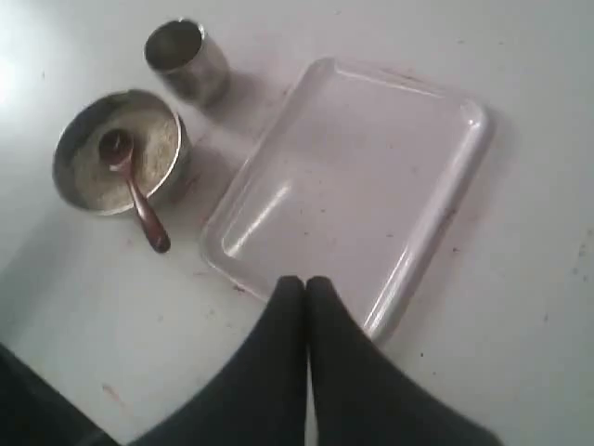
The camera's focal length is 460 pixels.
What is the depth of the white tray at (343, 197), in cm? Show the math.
Actual size ≈ 20.1 cm
Opposite edges: (260, 146), (435, 233)
Apparent size = sqrt((435 - 260)^2 + (233 - 146)^2) = 195 px
Depth = focal length * actual size / apparent size = 460 * 20.1 / 195 = 47.4 cm
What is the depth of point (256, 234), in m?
0.45
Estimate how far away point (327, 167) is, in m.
0.47
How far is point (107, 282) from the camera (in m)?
0.46
